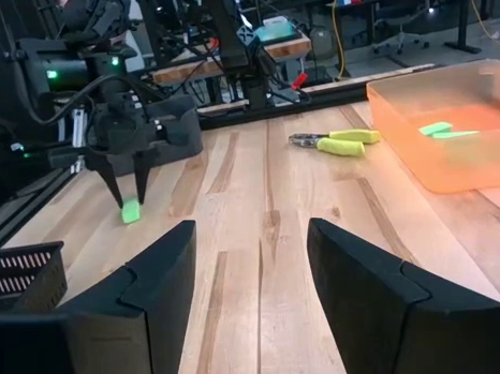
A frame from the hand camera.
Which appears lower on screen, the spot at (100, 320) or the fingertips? The spot at (100, 320)
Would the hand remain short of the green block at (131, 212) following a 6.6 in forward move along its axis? Yes
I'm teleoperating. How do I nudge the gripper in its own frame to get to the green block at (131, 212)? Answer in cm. Left by 14.1 cm; down by 15.0 cm; forward by 33.4 cm
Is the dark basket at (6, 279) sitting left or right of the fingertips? Left
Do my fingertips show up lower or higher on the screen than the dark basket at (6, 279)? Higher
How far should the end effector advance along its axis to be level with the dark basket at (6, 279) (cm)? ~21.2 cm
